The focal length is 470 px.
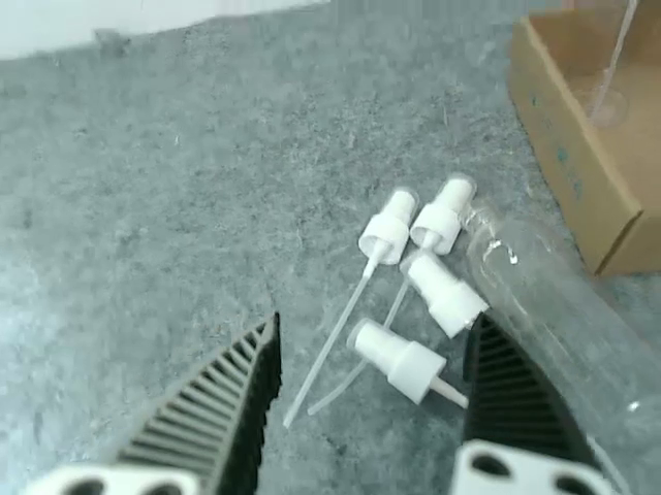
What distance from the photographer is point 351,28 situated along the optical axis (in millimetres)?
394

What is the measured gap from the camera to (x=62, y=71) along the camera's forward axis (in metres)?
0.42

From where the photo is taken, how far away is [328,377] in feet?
0.72

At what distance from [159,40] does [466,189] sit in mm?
325

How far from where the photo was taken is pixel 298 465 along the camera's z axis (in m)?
0.20

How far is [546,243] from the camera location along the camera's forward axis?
0.809ft

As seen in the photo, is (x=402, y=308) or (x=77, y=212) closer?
(x=402, y=308)

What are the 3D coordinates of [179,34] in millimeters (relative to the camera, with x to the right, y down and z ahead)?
(-137, -196, 426)

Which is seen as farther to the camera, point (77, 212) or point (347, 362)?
point (77, 212)

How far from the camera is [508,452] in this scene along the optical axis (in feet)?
0.25

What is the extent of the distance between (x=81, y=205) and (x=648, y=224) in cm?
32.5

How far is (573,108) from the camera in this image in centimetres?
23.1

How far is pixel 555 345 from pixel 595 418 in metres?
0.03

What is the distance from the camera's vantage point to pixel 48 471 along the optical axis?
216mm

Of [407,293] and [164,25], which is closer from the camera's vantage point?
[407,293]

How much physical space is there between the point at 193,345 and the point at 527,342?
0.540 ft

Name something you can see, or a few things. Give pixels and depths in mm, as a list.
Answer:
- spray tops (404, 364): 203 mm

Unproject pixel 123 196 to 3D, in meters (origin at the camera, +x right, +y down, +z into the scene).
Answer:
(-0.139, -0.036, 0.316)
